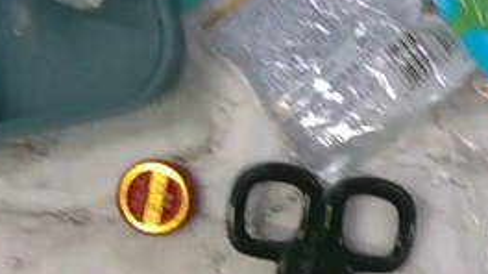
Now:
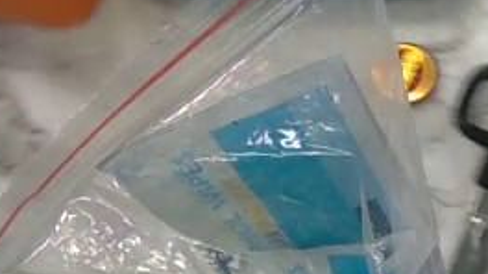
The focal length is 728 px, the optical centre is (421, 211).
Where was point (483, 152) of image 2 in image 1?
[273, 266]
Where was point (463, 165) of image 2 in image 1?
out of view
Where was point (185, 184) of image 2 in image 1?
out of view
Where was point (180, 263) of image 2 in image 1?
out of view
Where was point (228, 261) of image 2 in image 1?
out of view
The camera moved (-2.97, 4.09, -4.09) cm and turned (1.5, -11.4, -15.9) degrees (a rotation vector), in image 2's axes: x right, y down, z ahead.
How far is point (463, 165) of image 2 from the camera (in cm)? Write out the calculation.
Same point in image 1: out of view, so can't triangulate
Estimated depth ≈ 30.3 cm
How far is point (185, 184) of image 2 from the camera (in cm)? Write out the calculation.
Same point in image 1: out of view, so can't triangulate
Estimated depth ≈ 14.0 cm
